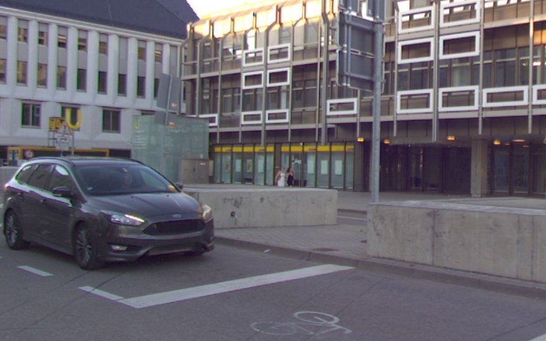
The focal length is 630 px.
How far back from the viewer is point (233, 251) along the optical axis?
404 inches

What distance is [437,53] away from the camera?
96.2ft

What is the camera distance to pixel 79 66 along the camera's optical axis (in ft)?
185

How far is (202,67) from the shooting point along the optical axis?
50.0 metres

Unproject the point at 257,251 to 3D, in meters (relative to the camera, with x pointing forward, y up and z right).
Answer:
(10.06, -1.24, -0.21)

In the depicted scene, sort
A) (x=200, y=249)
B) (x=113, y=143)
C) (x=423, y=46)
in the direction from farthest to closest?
1. (x=113, y=143)
2. (x=423, y=46)
3. (x=200, y=249)

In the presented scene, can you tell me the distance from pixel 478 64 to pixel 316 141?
501 inches

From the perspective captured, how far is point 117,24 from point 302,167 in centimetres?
2618

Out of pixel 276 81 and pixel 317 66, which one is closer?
pixel 317 66

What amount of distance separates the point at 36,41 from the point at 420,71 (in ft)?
110

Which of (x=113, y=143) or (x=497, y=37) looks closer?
(x=497, y=37)

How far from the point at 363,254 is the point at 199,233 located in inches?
90.9

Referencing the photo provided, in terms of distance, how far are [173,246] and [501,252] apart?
4.33 meters

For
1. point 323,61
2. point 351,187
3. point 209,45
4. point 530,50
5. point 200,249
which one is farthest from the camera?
point 209,45

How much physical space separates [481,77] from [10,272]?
23266 mm

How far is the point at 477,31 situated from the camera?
28.4 m

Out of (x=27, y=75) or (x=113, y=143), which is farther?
(x=113, y=143)

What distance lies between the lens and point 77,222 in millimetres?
9189

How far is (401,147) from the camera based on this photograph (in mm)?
40165

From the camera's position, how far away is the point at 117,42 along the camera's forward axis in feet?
192

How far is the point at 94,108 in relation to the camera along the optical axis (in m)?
57.1

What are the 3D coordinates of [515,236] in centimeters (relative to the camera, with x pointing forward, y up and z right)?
(685, -74, 278)

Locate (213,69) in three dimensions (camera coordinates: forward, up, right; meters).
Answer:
(48.75, 7.39, -4.29)
